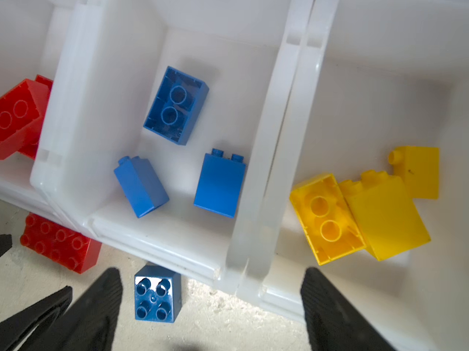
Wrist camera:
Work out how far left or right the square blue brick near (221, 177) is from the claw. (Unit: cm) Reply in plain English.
1 centimetre right or so.

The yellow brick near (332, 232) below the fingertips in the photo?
No.

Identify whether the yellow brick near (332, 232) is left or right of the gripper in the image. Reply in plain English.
Looks like right.

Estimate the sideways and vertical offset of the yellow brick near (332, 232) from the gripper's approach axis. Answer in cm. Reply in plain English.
Move the gripper 8 centimetres right and 3 centimetres down.

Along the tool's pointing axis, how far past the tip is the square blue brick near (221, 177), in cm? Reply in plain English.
9 centimetres.

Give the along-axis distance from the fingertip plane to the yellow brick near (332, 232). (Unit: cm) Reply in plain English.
About 6 centimetres along the axis.

